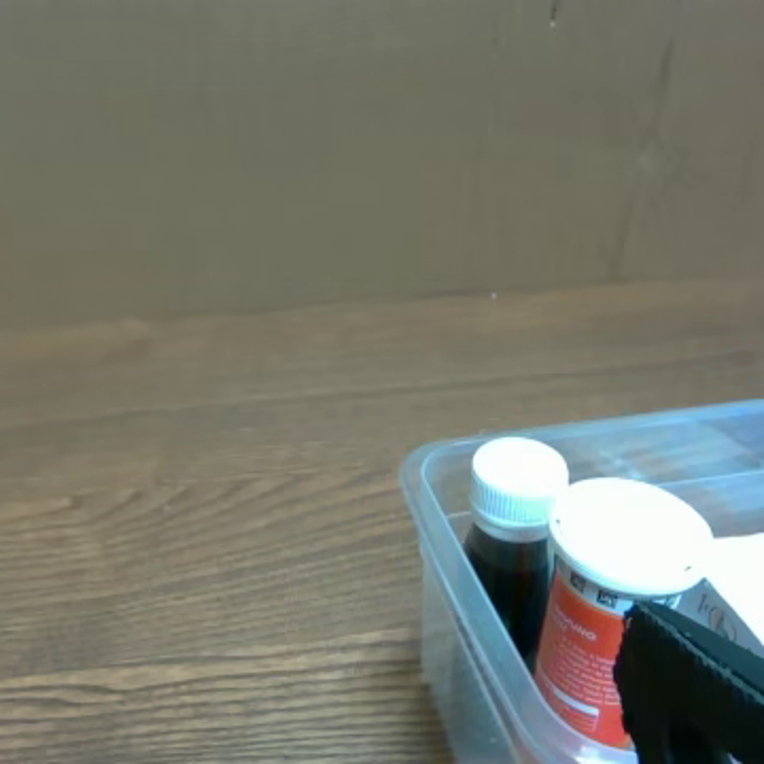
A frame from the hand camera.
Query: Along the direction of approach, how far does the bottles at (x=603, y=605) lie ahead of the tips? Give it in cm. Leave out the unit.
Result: 4.3
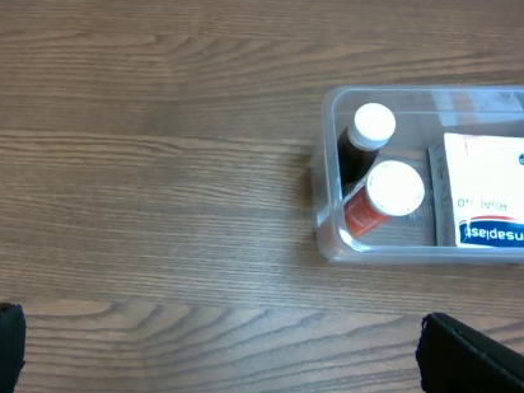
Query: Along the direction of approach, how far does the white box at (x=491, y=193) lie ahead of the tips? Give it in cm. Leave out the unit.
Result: 24.2
